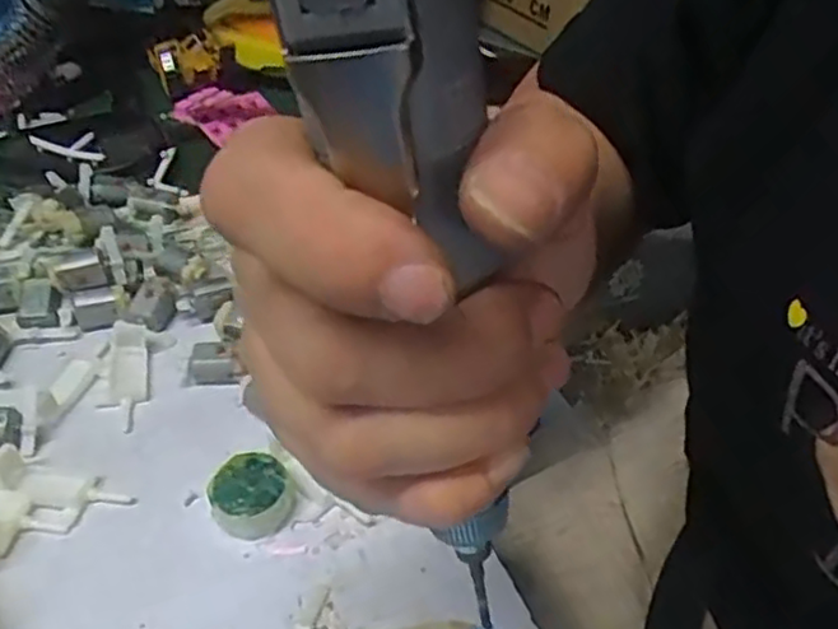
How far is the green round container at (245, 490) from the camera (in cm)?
33.0
